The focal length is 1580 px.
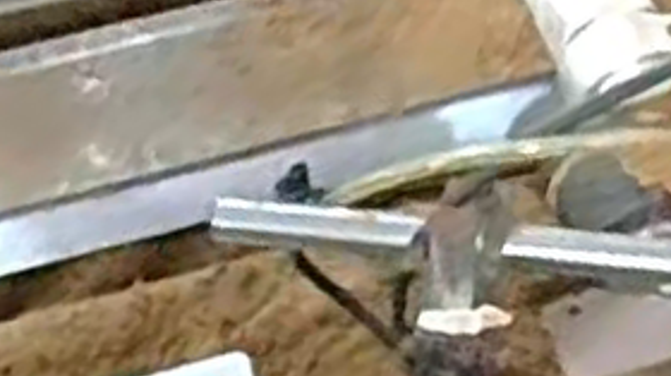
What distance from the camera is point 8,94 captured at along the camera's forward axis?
100.1cm

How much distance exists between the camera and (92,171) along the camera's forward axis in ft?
3.179

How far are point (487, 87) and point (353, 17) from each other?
0.111 metres

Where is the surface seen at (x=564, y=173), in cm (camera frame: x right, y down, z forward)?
(12.4, -0.8, 85.5)

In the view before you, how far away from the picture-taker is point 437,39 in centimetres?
100.3

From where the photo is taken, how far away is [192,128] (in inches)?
38.50

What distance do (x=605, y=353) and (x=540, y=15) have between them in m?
0.316

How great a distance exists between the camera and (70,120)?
98.8 centimetres

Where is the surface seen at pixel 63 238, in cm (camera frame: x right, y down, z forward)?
(-16.6, 3.0, 98.6)

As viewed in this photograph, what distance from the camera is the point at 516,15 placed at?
1007mm

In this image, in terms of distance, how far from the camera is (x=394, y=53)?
3.277 feet

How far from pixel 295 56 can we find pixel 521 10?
0.483ft

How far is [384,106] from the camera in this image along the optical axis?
0.970 m

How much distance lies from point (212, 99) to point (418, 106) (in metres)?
0.130

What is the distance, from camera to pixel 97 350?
1169mm

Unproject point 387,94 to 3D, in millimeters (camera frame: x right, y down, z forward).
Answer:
(32, -58, 975)
